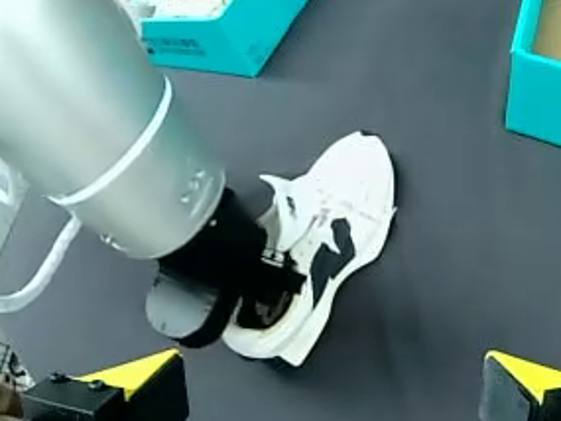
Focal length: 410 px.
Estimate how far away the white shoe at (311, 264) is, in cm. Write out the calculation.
True size ≈ 26.2 cm
Endpoints: (288, 360), (341, 140)
Size in pixels = √((341 − 288)² + (360 − 140)²) = 226 px
Distance from the camera = focal length × true size ÷ size in pixels = 410 × 26.2 ÷ 226 = 47.5 cm
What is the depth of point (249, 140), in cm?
60.0
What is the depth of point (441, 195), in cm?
48.1
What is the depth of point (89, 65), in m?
0.155
